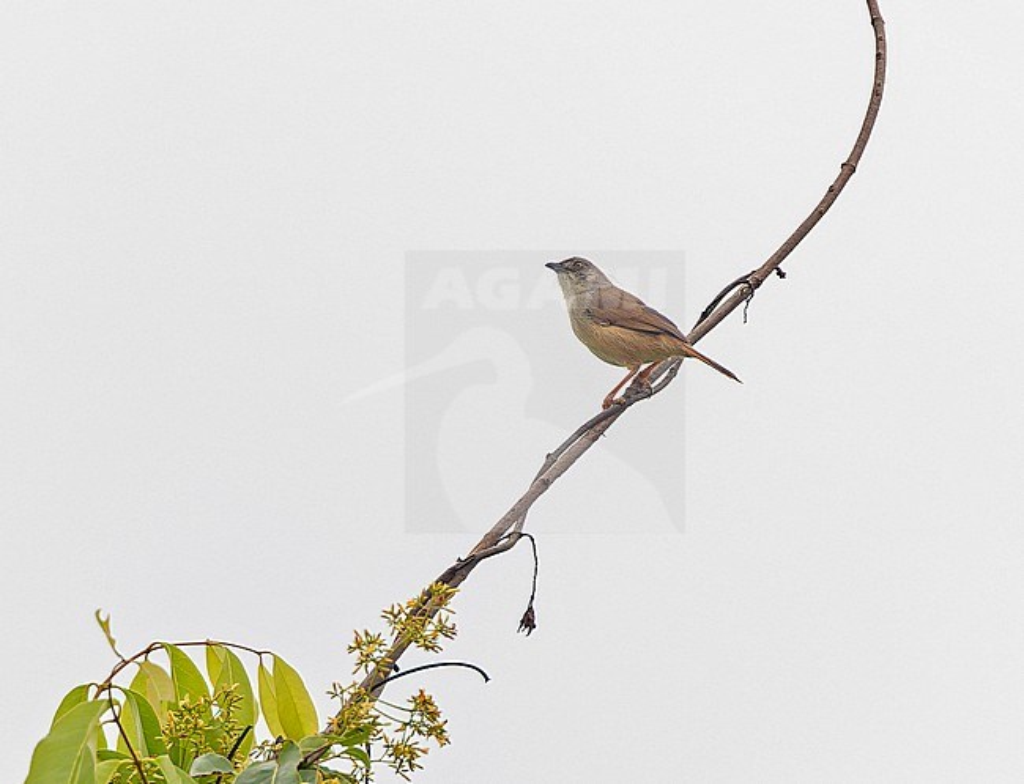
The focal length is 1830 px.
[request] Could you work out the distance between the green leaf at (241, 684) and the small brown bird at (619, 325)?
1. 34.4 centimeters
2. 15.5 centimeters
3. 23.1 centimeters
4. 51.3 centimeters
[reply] 1. 34.4 centimeters
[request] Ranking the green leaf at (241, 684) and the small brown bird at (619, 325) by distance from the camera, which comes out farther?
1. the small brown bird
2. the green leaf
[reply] 1. the small brown bird
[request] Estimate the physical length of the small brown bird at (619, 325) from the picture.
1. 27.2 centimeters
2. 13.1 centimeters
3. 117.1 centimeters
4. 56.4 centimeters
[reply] 2. 13.1 centimeters
